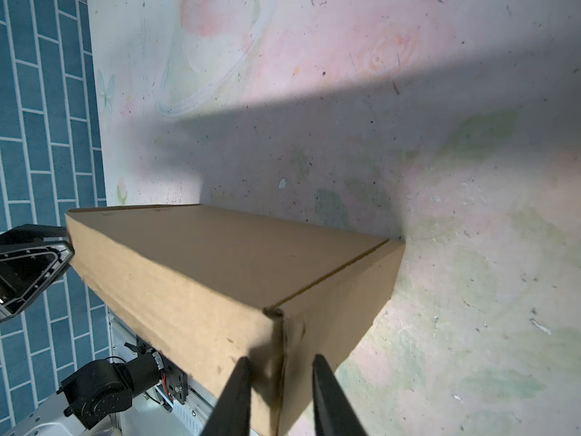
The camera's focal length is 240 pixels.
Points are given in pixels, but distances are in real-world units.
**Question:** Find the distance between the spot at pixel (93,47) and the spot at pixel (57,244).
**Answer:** 56.6 centimetres or so.

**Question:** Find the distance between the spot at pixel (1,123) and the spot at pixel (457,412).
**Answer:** 87.7 centimetres or so.

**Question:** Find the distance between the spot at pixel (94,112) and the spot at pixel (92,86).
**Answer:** 5.8 centimetres or so.

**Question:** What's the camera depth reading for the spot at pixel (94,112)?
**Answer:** Close to 63.7 centimetres.

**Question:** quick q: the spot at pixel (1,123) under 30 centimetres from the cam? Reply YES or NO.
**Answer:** NO

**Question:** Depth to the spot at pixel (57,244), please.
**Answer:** Roughly 23.1 centimetres.

